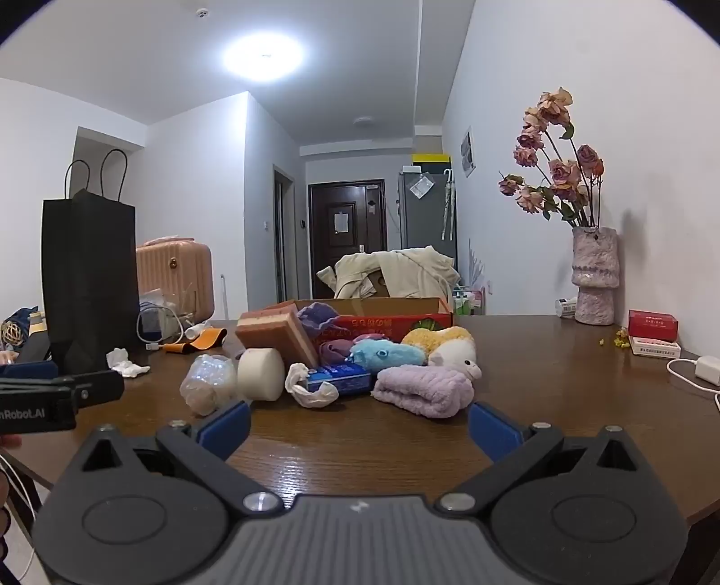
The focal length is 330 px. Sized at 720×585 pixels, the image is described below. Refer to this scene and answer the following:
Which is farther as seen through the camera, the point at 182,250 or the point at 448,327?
the point at 182,250

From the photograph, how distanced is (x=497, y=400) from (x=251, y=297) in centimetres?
306.3

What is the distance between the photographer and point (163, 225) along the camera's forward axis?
9.684 ft

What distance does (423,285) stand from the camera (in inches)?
53.87

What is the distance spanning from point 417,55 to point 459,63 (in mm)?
353

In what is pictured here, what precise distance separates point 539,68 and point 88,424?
5.130ft

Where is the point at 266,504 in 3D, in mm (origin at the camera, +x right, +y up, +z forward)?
(-18, -34, 55)

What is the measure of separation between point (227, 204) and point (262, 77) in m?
1.318

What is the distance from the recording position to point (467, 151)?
7.290 ft

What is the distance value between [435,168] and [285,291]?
2388mm

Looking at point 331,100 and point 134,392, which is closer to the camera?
point 134,392

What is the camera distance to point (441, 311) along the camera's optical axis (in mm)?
653

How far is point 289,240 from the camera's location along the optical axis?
4345mm

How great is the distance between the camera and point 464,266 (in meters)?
2.899

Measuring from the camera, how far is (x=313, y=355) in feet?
1.341

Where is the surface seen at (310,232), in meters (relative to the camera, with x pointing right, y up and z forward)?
(-0.791, 1.433, 5.013)

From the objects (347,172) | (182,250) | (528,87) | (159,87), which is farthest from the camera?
(347,172)

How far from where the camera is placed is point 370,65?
2377 millimetres

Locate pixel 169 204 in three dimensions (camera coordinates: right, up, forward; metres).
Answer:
(-2.001, 1.264, 2.904)

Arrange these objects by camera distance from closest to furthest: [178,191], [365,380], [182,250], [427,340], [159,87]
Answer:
[365,380]
[427,340]
[182,250]
[159,87]
[178,191]

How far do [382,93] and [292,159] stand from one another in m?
1.725

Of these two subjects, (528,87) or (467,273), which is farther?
(467,273)

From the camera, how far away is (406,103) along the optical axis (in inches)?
125.36
